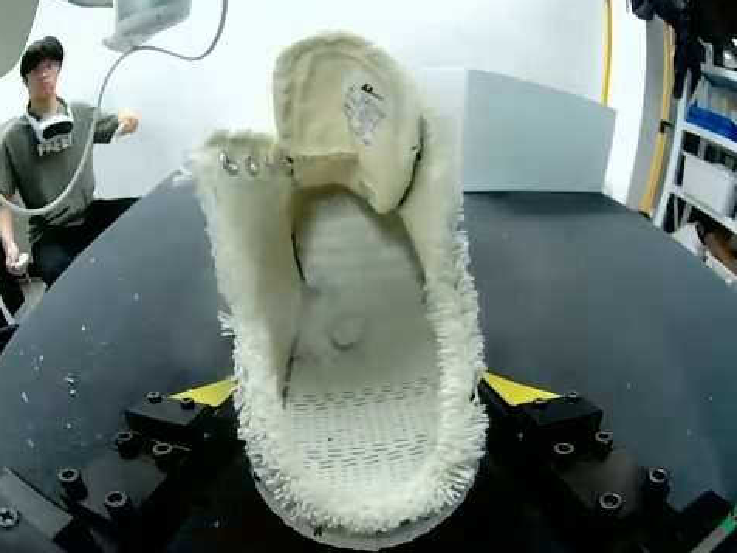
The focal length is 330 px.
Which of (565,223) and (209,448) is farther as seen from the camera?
(565,223)

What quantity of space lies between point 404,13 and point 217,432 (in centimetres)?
166.5

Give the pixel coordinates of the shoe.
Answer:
[352, 346]

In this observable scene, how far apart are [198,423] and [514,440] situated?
8.3 cm

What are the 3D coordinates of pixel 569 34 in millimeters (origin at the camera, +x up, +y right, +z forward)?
(1322, 1116, 1179)

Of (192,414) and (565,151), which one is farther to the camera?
(565,151)

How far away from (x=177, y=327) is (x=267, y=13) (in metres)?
1.522

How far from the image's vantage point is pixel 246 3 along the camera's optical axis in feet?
3.271

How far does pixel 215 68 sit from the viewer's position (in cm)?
114.7

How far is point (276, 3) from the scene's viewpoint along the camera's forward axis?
1029mm

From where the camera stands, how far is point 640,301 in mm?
181

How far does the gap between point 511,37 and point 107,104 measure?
82.77 inches

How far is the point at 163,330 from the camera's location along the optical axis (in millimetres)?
152

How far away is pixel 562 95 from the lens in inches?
12.30

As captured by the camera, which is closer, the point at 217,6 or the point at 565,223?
the point at 565,223

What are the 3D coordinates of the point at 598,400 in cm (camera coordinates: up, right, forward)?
(-5.9, 10.8, 11.8)

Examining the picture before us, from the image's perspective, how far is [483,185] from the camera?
1.172 feet

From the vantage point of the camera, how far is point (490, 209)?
31.1 centimetres
